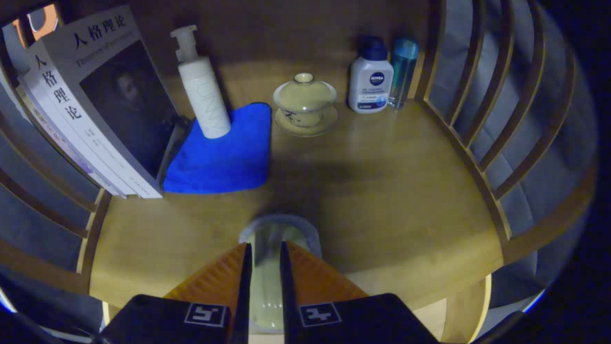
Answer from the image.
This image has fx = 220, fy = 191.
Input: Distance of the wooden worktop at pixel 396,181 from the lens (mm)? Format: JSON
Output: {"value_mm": 254}
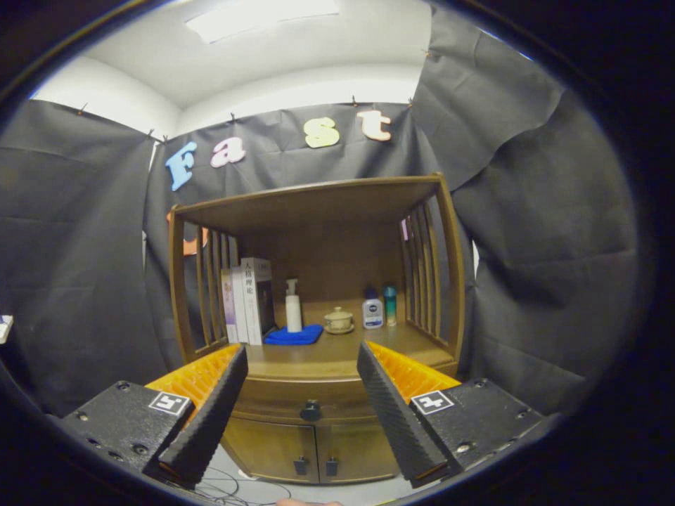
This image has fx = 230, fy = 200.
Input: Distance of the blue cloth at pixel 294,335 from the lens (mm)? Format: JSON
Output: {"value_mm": 560}
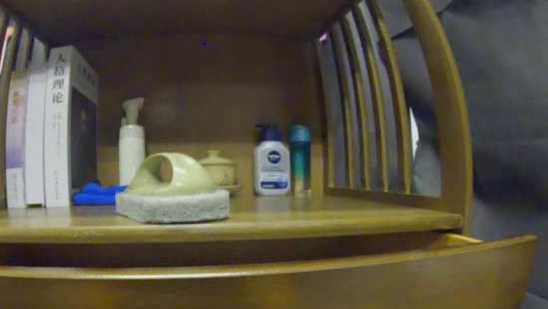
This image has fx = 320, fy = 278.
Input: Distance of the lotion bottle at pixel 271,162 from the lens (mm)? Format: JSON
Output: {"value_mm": 555}
